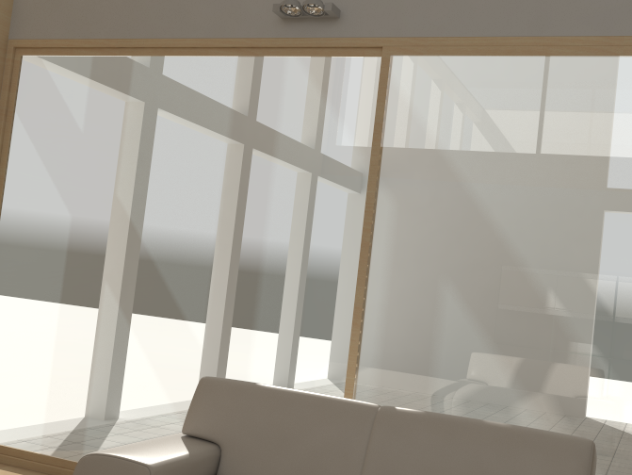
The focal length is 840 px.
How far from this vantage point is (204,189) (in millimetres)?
4926

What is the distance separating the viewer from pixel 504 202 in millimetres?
4201

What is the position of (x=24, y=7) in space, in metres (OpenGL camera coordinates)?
(-1.92, 1.51, -5.57)

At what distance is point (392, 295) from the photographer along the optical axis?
439 centimetres

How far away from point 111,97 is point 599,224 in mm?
3034

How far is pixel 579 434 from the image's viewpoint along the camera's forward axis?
3.95 meters

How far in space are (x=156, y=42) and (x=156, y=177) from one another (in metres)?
0.83

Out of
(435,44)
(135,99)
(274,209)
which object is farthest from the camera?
(135,99)

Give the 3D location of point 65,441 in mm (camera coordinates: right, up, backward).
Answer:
(-1521, -1239, -5138)

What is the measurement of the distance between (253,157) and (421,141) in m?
1.01

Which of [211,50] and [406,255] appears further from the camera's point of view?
[211,50]

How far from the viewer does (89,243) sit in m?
5.21

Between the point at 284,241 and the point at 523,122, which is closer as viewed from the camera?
the point at 523,122

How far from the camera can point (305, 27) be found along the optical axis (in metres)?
4.74

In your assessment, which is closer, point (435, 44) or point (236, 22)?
point (435, 44)

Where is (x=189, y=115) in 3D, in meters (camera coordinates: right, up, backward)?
(-0.75, 0.73, -5.02)

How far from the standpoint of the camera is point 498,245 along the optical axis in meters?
4.19

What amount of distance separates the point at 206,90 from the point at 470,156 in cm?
167

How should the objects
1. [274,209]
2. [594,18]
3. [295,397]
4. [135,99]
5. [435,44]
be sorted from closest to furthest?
[295,397]
[594,18]
[435,44]
[274,209]
[135,99]

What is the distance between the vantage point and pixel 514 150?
421 cm

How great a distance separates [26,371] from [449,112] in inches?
121

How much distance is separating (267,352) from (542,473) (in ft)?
6.24

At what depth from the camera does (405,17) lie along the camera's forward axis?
14.8 ft
